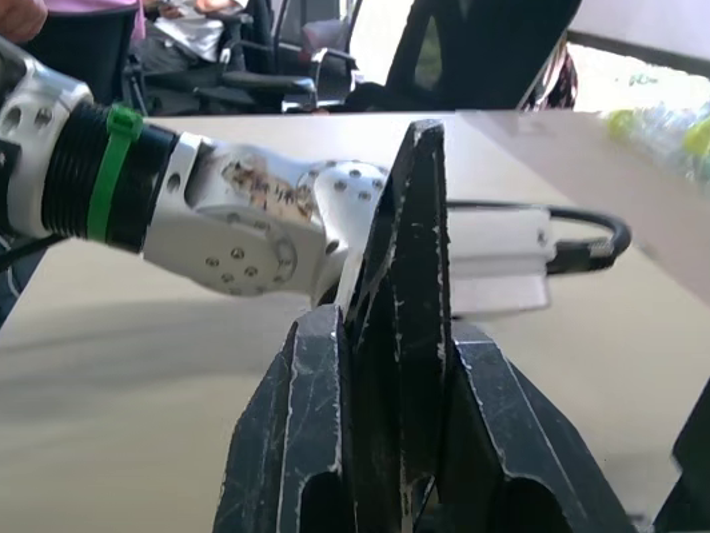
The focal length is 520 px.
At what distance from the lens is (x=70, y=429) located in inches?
8.62

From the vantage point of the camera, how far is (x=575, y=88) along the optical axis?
1221mm

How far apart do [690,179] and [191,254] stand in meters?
0.480

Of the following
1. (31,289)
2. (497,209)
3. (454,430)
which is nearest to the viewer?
(454,430)

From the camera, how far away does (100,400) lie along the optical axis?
235 millimetres

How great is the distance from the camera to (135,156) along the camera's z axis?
0.206 m

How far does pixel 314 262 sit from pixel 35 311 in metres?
0.176

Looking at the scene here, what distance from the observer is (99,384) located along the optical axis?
9.59 inches

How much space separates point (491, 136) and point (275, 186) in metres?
0.427

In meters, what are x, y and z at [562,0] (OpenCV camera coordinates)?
(0.396, -0.505, 0.994)

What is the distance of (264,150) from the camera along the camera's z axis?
236 mm

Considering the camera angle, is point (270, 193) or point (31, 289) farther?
point (31, 289)

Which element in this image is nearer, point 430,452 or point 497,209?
point 430,452

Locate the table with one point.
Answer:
[188,402]

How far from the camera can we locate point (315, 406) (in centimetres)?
6.4

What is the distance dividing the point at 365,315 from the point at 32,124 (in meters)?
0.177

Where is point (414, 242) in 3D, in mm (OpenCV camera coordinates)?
(8, -3, 72)

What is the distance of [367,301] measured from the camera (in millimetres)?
83
